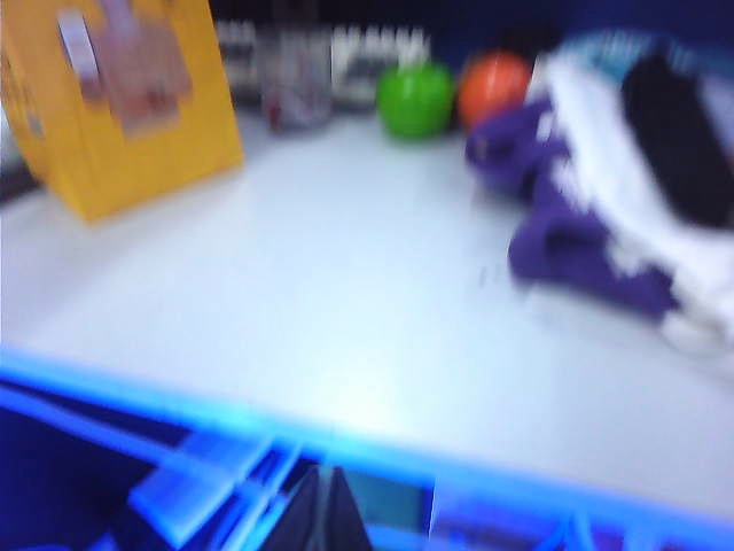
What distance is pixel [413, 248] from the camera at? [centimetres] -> Close to 39.0 cm.
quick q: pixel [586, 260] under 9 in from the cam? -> No.
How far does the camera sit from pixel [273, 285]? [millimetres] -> Estimated at 355 mm.
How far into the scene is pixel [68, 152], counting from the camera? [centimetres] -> Maybe 37.9 cm.
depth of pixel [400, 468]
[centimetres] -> Depth: 24.7 cm.
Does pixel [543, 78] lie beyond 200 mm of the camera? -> Yes.
